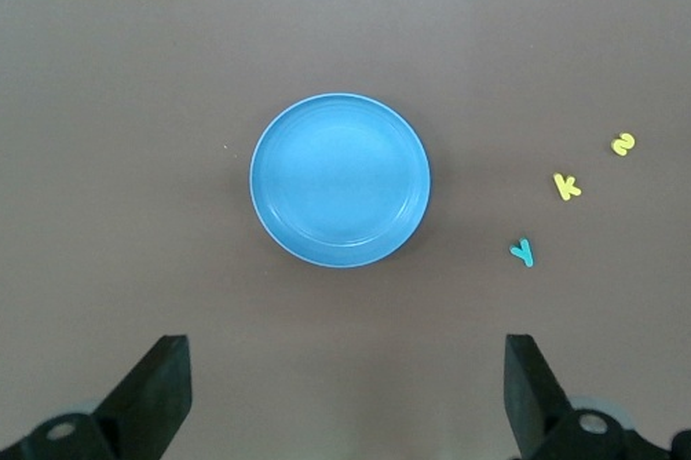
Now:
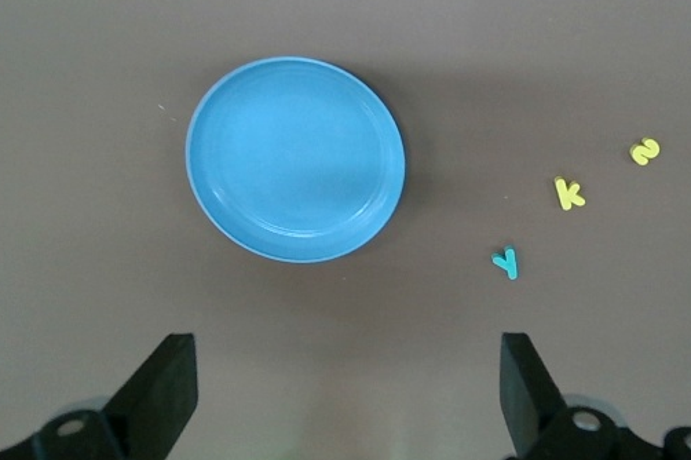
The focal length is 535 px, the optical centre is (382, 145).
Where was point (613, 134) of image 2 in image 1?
[594, 132]
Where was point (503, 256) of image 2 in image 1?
[519, 247]
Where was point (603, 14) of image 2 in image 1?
[572, 38]
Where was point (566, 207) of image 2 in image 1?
[566, 198]
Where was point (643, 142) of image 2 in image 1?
[620, 136]
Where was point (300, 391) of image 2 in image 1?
[355, 393]
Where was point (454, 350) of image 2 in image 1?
[487, 338]
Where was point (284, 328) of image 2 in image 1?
[337, 333]
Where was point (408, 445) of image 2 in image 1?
[455, 437]
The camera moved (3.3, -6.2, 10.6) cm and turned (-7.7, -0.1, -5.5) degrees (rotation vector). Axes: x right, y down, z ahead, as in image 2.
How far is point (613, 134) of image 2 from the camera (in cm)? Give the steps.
Same point in image 1: (594, 132)
Lens distortion: small
Corrected for the turn = (594, 132) rotated by (7.7, 0.1, 5.5) degrees = (601, 80)
Shift in y = 80 - 134 = -54 px
Pixels from centre = 80 - 145 = -65 px
Depth = (focal length × move down - pixels from centre × move ahead) / shift = (535 × (-6.2) - (-65) × 10.6) / (-54) = (-3317 - (-689)) / (-54) = -2628 / (-54) = 48.7 cm
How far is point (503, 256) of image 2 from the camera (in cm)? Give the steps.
Same point in image 1: (519, 247)
Lens distortion: small
Corrected for the turn = (519, 247) rotated by (7.7, 0.1, 5.5) degrees = (511, 186)
Shift in y = 186 - 256 = -70 px
Pixels from centre = 186 - 145 = 41 px
Depth = (focal length × move down - pixels from centre × move ahead) / shift = (535 × (-6.2) - 41 × 10.6) / (-70) = (-3317 - 434.6) / (-70) = -3751.6 / (-70) = 53.6 cm
